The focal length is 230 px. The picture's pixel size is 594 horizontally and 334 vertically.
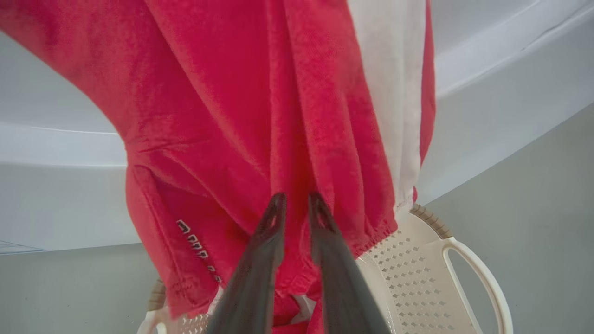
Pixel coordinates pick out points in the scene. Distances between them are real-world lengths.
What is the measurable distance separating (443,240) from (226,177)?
0.690 ft

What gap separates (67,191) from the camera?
0.488 ft

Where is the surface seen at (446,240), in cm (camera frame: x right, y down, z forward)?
(14.1, 7.5, 21.0)

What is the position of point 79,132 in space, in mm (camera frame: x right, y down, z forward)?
(-116, -15, 118)

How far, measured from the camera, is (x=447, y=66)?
0.099m

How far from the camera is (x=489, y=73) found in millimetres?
101

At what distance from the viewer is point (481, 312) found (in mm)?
265

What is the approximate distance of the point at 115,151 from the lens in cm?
13.0

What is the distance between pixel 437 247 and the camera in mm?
217

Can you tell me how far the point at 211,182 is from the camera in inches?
4.62

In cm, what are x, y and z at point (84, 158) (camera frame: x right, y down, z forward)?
(-12.1, -0.1, 12.7)

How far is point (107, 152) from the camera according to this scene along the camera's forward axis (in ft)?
0.423

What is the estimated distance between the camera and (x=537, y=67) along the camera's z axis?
98 millimetres

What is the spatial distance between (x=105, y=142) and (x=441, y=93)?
18.0cm
